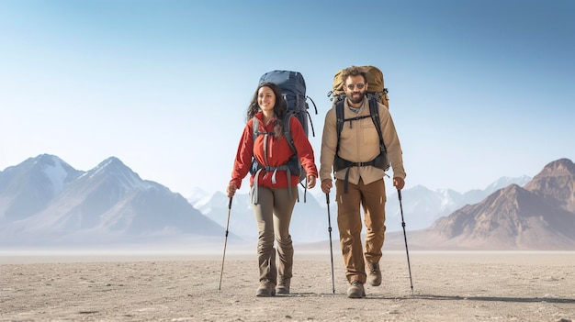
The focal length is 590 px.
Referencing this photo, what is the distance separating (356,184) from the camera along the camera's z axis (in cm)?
725

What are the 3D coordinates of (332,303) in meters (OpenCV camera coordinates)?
(0.49, 1.57, 6.48)

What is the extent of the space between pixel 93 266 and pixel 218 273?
5508 mm

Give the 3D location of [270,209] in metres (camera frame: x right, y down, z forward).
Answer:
(-0.21, 0.60, 7.30)

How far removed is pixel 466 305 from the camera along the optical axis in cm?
632

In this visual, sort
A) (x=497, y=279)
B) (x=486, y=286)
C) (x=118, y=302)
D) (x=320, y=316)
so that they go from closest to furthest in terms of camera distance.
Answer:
(x=320, y=316)
(x=118, y=302)
(x=486, y=286)
(x=497, y=279)

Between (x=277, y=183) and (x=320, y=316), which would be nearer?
(x=320, y=316)

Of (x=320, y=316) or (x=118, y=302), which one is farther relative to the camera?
(x=118, y=302)

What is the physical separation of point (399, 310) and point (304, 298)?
142 centimetres

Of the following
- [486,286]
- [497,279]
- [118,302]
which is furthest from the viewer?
[497,279]

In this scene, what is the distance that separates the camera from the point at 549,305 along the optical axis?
20.9 ft

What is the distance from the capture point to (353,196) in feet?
23.7

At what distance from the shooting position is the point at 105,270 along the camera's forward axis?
14625mm

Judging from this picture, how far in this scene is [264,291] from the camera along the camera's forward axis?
7.14 meters

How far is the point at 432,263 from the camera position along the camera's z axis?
19.4 meters

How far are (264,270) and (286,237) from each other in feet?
1.59

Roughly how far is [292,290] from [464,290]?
96.1 inches

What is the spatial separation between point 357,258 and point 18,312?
3.82m

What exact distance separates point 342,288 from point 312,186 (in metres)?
2.48

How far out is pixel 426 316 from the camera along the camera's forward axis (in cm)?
548

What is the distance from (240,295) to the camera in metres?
7.46

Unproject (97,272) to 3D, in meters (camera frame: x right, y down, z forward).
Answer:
(-4.32, 2.55, 13.44)

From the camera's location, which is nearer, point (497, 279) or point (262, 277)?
point (262, 277)
